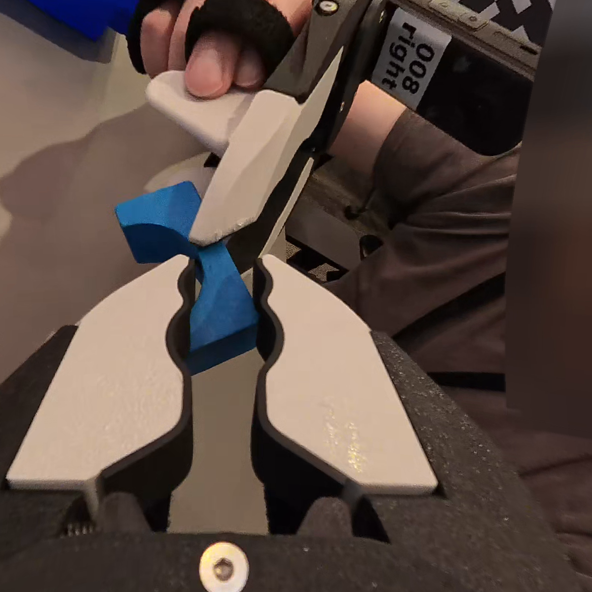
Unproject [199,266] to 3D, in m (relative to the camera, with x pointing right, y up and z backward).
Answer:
(-0.033, 0.010, -0.131)

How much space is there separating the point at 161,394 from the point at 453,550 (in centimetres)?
5.1

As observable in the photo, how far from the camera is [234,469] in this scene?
13.05 inches

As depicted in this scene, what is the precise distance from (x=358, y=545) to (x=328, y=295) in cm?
6.4

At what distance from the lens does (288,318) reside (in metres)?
0.10

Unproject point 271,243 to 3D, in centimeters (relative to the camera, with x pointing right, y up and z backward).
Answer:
(-1.3, 2.4, -18.6)

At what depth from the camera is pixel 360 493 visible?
6.6 cm

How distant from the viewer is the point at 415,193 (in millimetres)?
456

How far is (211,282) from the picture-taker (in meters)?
0.13

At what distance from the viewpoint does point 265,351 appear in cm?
10.7

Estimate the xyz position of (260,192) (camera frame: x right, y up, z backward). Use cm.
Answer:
(-1.3, 3.5, -13.4)

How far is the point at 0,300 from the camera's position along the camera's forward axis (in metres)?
0.23

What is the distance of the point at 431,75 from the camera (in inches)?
7.99

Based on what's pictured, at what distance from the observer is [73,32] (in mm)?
316
